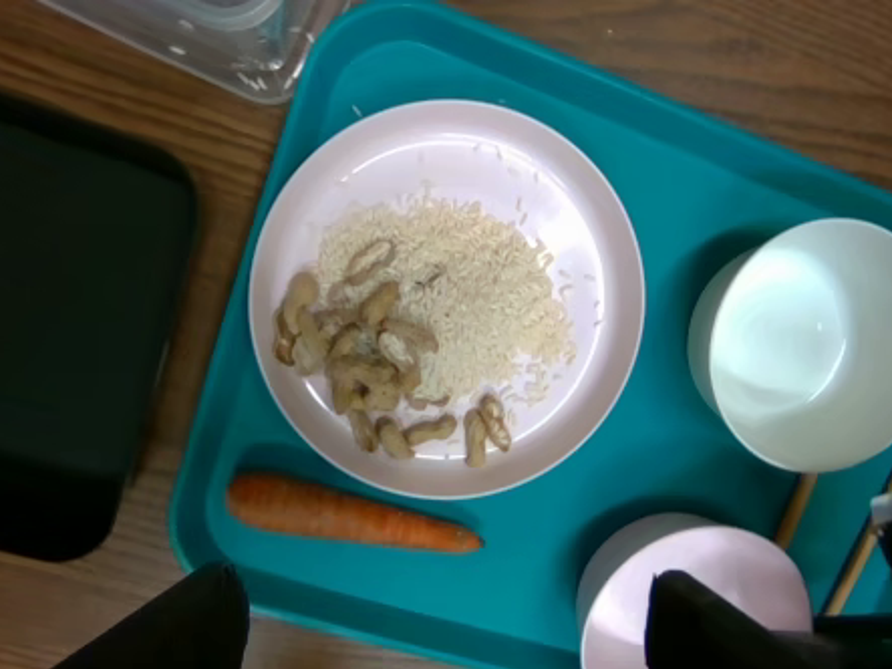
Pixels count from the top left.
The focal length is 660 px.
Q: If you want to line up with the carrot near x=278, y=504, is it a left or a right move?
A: Left.
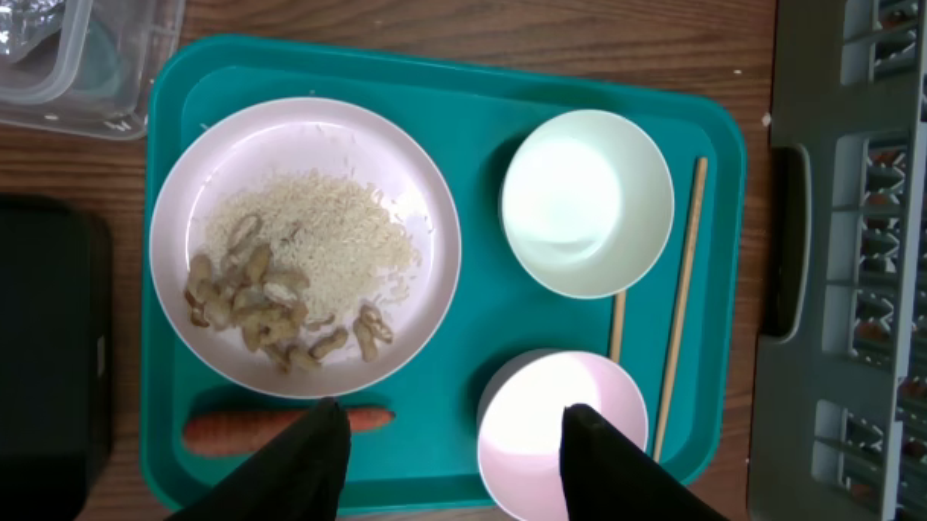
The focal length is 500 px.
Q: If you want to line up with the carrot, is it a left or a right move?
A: Left.
